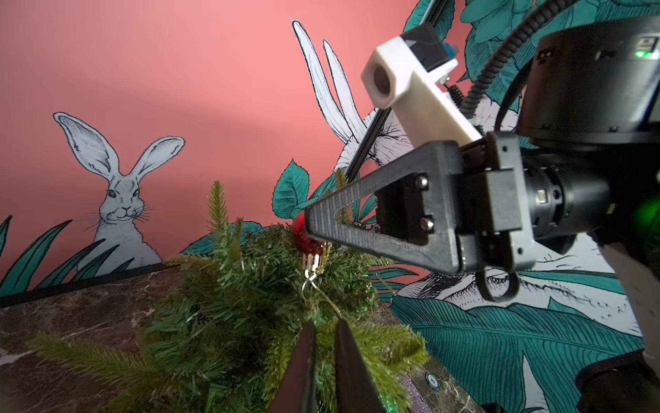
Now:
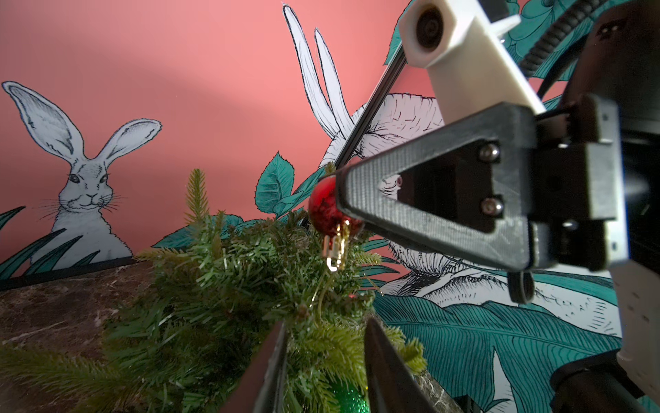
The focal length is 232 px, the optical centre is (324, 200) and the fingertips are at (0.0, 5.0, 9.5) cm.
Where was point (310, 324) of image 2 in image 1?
[316, 318]
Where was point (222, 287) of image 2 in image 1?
[240, 287]
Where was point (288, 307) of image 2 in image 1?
[298, 303]
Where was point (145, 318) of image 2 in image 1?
[175, 315]
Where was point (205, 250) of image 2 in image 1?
[224, 253]
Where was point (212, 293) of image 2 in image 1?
[232, 292]
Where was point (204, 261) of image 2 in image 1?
[224, 263]
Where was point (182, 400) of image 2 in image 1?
[208, 390]
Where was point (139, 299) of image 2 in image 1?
[169, 299]
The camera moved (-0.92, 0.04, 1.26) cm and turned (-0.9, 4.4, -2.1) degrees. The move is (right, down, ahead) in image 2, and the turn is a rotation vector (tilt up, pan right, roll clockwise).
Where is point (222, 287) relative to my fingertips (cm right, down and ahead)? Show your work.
In image 1: (240, 287)
Lens distortion: small
With the camera's turn undone = (240, 287) rotated by (0.9, -4.4, 2.1) degrees = (217, 282)
Shift in x = 217 - 222 = -5 px, too small to triangulate
Depth ~ 15.7 cm
Right of the camera ~ -6.9 cm
Down from the camera ~ 5.6 cm
From the fingertips = (right, down, depth) - fingertips = (-6.9, 5.6, 15.7) - (0.0, 5.0, 9.5) = (-6.9, 0.6, 6.2) cm
If I closed now, would that point be between the fingertips? no
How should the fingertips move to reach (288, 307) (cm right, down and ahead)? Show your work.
In image 1: (298, 303)
Lens distortion: small
With the camera's turn undone = (298, 303) rotated by (0.9, -4.4, 2.1) degrees = (276, 299)
Shift in x = 276 - 288 = -12 px
Pixels from centre = 276 - 324 = -48 px
Depth = (focal length * move right - pixels from centre * move ahead) / shift = (232 * (-0.92) - (-48) * 1.26) / (-12) = (-213.44 - (-60.48)) / (-12) = -152.96 / (-12) = 12.7 cm
Right of the camera ~ -2.0 cm
Down from the camera ~ 5.5 cm
From the fingertips = (right, down, depth) - fingertips = (-2.0, 5.5, 12.7) - (0.0, 5.0, 9.5) = (-2.0, 0.5, 3.2) cm
If I closed now, would that point be between the fingertips? no
